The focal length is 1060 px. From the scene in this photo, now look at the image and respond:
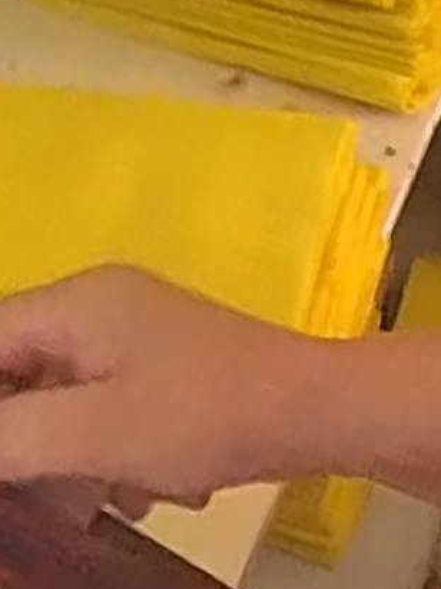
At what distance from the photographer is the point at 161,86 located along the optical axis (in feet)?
2.165

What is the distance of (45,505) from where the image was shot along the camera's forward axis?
30.3 cm

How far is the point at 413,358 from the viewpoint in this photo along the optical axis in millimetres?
315

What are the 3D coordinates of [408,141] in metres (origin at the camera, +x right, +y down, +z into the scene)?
(0.108, -0.088, 0.600)

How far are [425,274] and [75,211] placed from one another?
0.473 meters

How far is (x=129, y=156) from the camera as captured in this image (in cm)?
53.7

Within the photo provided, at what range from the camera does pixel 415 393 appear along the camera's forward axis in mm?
309

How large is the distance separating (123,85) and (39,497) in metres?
0.413

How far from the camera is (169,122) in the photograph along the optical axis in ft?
1.763

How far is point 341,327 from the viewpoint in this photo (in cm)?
48.4

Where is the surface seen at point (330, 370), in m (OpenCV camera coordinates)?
(0.033, 0.022, 0.317)

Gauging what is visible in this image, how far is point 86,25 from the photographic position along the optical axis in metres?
0.705

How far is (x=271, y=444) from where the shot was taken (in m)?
0.305

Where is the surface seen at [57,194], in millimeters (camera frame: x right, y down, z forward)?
(-84, -52, 548)
